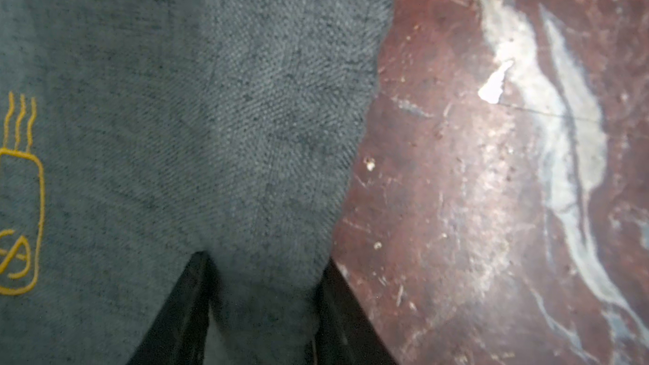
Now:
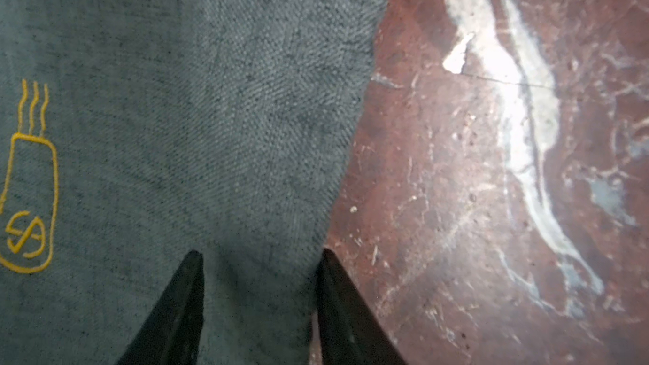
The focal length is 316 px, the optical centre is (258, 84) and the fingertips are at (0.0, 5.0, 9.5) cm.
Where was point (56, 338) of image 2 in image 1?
[40, 364]
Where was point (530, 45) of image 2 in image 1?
[575, 75]
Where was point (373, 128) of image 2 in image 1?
[400, 158]
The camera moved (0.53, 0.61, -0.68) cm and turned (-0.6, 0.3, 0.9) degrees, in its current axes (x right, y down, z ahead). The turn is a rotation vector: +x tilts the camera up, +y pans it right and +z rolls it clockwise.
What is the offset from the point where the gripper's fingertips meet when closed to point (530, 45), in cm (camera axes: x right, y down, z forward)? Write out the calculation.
Match in image 1: (575, 75)
Lens distortion: small
Without the rotation = (575, 75) rotated by (0.6, -0.3, -0.9) degrees = (572, 67)
Shift in x = 572 − 530 = 42 px
Pixels from centre = 572 − 258 = 314 px
Depth = (focal length × move right − pixels from centre × move ahead) ÷ shift = (316 × 0.53 − 314 × (-0.68)) ÷ 42 = (167.48 − (-213.52)) ÷ 42 = 381 ÷ 42 = 9.1 cm
Right of the camera = (x − centre x) × depth ÷ focal length = (530 − 258) × 9.1 ÷ 316 = 7.8 cm
Down from the camera = (y − centre y) × depth ÷ focal length = (45 − 84) × 9.1 ÷ 316 = -1.1 cm
Offset = (right, down, depth) − fingertips = (7.8, -1.1, 9.1) − (0.0, 5.0, 9.5) = (7.8, -6.1, -0.4) cm
Is that point where the fingertips would close? no
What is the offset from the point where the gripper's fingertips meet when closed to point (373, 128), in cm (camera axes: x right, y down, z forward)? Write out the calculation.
Match in image 1: (400, 158)
Lens distortion: small
Without the rotation = (400, 158) rotated by (0.6, -0.3, -0.9) degrees = (399, 152)
Shift in x = 399 − 373 = 26 px
Pixels from centre = 399 − 258 = 141 px
Depth = (focal length × move right − pixels from centre × move ahead) ÷ shift = (316 × 0.53 − 141 × (-0.68)) ÷ 26 = (167.48 − (-95.88)) ÷ 26 = 263.36 ÷ 26 = 10.1 cm
Right of the camera = (x − centre x) × depth ÷ focal length = (373 − 258) × 10.1 ÷ 316 = 3.7 cm
Down from the camera = (y − centre y) × depth ÷ focal length = (128 − 84) × 10.1 ÷ 316 = 1.4 cm
Offset = (right, down, depth) − fingertips = (3.7, 1.4, 10.1) − (0.0, 5.0, 9.5) = (3.7, -3.6, 0.6) cm
Is that point where the fingertips would close? no
